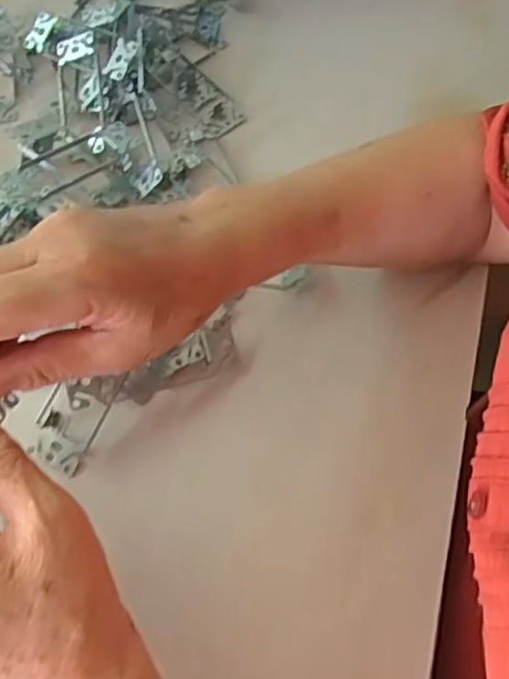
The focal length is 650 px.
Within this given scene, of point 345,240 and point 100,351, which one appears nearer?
point 100,351

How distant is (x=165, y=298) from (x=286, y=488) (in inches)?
6.29

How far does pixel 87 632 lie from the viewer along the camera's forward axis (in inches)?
10.75

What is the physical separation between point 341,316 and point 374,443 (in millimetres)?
86

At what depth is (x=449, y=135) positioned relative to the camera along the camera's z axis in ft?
1.29

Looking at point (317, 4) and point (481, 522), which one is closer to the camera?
point (481, 522)

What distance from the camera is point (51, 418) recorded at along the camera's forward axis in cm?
38.6

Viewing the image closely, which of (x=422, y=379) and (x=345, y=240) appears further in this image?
(x=422, y=379)

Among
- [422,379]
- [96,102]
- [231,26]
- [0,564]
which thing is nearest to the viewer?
[0,564]

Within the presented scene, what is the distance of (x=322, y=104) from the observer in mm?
583

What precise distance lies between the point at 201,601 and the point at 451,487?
0.16 m

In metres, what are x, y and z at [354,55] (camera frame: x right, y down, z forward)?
(0.095, -0.270, 0.586)

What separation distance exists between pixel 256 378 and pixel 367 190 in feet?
0.46

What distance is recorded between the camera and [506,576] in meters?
0.27

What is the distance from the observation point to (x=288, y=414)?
0.42 metres

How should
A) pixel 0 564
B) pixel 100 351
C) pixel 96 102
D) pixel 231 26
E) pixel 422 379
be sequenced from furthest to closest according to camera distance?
pixel 231 26 > pixel 96 102 > pixel 422 379 > pixel 100 351 > pixel 0 564

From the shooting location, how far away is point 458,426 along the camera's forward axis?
42.2 cm

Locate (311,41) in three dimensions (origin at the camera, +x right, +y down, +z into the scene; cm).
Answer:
(5.2, -27.1, 56.2)

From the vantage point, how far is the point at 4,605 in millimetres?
262

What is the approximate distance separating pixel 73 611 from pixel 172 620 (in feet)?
0.31

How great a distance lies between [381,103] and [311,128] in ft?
0.28

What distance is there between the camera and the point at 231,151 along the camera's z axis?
51.6 cm

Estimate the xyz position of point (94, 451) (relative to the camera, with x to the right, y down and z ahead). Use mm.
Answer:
(-95, 64, 403)
